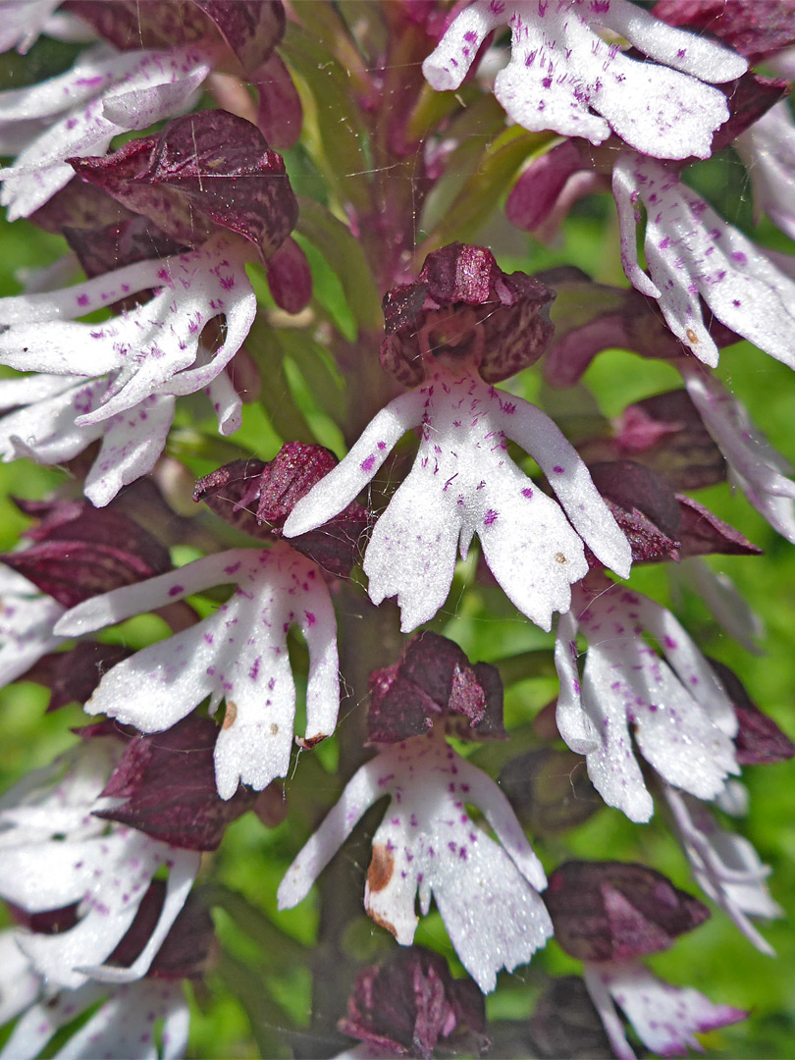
| approx. length of the narrow white petal arm at 154,593 | 1.1 centimetres |
| the dark red flower cap at 465,317 distance from lens | 7.2 centimetres |
